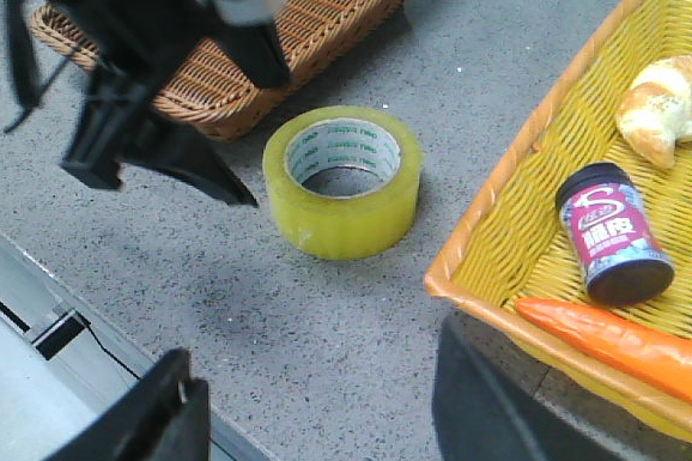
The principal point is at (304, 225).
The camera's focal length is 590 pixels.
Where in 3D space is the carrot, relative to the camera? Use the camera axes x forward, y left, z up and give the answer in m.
0.310, -0.179, -0.067
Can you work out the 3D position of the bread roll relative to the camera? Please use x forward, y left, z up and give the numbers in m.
0.418, -0.244, 0.076
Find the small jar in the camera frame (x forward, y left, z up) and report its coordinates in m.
0.333, -0.180, -0.024
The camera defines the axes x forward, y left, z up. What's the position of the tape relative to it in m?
0.385, -0.031, -0.001
